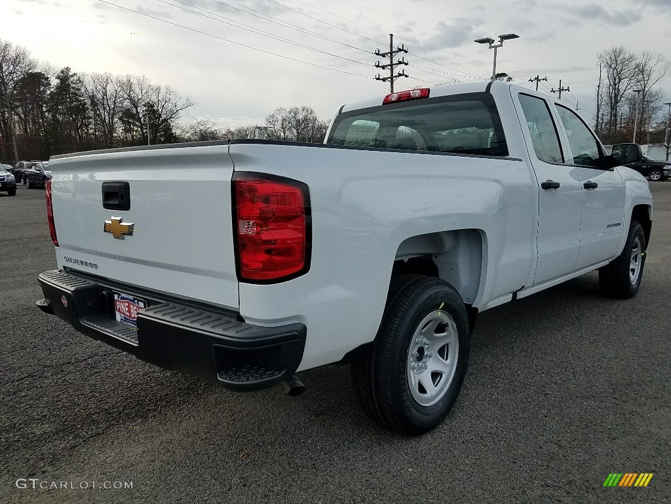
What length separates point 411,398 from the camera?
2.56 metres

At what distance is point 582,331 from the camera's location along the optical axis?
4398mm

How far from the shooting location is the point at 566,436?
8.75 feet

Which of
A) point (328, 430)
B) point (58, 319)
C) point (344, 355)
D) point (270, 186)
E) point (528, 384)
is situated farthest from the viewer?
point (58, 319)

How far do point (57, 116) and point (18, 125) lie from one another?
16.4 ft

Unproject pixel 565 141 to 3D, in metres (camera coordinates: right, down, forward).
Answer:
(1.87, -0.90, 4.09)

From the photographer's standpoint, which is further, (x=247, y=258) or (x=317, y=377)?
(x=317, y=377)

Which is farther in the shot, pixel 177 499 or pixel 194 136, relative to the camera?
pixel 194 136

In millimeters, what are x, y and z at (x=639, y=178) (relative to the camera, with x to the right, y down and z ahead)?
(3282, -788, 5410)

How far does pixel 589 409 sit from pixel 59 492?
2.83 meters

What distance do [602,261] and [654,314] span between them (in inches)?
29.2

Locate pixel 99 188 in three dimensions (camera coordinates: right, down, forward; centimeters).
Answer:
(-121, -32, 257)

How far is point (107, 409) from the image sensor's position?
2.98 metres

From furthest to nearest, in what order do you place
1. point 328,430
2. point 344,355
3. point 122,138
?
point 122,138 > point 328,430 > point 344,355

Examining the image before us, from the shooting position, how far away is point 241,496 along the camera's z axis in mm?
2205

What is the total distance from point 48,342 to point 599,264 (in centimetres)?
493

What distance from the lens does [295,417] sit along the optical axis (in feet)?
9.53

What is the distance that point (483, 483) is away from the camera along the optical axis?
228 centimetres

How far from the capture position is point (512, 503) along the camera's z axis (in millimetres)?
2152

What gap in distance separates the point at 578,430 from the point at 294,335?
178 centimetres

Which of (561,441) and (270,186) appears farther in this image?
(561,441)

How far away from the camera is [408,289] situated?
2.57 metres

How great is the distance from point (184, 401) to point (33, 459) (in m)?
0.84
